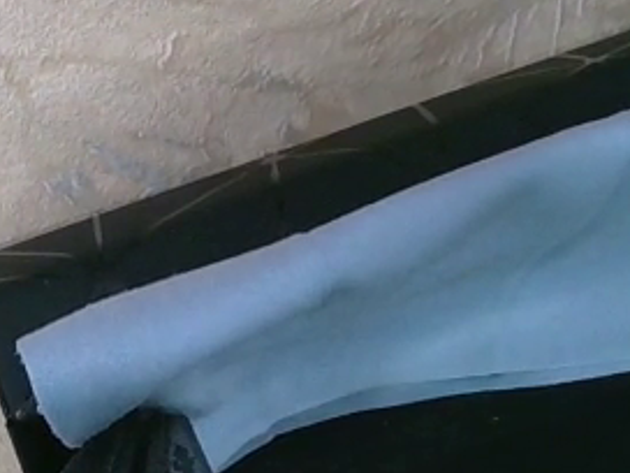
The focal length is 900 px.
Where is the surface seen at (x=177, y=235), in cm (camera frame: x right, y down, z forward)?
(-2.1, 0.0, 13.5)

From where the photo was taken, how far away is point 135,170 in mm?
154

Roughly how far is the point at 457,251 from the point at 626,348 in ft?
0.16

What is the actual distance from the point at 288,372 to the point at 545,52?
3.04 inches

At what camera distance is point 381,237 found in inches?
5.34

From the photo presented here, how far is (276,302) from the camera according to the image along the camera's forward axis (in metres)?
0.13

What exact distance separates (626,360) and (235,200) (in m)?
0.09

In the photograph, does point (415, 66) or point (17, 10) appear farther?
point (415, 66)

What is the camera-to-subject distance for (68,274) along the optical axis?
0.432 ft

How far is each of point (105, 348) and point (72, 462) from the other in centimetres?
1.7

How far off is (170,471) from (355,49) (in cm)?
8.6

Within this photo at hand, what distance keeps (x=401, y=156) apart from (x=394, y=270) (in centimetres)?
1.8

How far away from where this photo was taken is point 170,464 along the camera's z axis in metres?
0.11

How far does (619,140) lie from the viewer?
0.478ft

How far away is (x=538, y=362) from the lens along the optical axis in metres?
0.17

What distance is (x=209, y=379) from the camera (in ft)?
0.46

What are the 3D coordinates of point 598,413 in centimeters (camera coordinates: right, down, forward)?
(5.3, 3.4, 17.6)

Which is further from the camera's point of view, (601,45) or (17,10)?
(601,45)

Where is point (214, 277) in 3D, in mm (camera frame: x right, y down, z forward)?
(-15, 6, 127)

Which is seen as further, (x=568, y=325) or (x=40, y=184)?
(x=568, y=325)

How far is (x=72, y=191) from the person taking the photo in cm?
15.0
